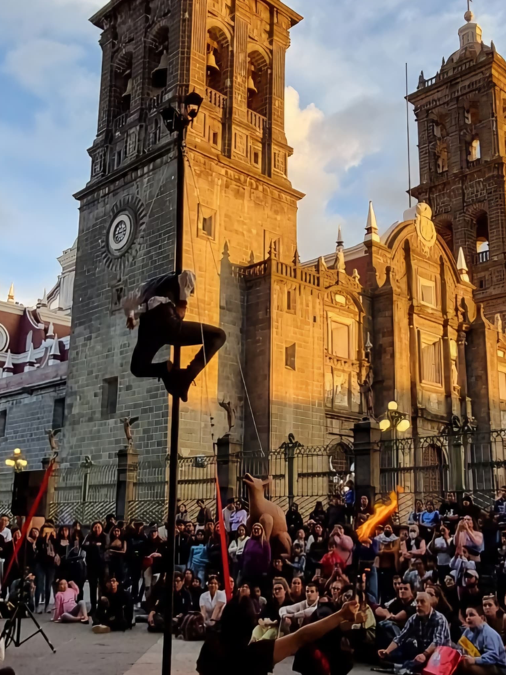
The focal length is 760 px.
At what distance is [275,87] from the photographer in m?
31.1

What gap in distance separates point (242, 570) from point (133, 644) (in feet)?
6.59

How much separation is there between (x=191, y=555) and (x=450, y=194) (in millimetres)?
40037

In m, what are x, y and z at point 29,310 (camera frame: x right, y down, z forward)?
(-15.81, -1.97, 54.50)

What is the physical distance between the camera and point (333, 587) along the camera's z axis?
9.45 meters

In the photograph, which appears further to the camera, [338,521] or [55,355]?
[55,355]

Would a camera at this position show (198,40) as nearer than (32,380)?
Yes

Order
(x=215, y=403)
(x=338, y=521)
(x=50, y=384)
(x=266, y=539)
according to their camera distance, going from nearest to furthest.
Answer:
(x=266, y=539), (x=338, y=521), (x=215, y=403), (x=50, y=384)

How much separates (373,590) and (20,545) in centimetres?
571

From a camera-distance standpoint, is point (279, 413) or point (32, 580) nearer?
point (32, 580)

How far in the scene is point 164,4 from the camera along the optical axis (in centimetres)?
3005

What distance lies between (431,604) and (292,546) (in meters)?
5.16

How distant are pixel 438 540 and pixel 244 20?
80.1 feet

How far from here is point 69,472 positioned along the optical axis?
2719cm

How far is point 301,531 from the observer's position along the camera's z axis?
53.2 ft

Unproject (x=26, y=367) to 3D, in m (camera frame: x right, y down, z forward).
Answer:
(-13.02, 1.68, 44.22)

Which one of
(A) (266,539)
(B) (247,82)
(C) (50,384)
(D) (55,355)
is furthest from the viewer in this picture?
(D) (55,355)

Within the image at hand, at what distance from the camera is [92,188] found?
99.5 feet

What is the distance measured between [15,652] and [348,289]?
2376 centimetres

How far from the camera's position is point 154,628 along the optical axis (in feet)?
41.6

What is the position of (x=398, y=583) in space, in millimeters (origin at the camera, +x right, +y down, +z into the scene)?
(2040, 3442, 10755)

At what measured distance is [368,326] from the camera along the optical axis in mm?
33687

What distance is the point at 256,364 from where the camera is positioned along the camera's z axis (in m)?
27.1
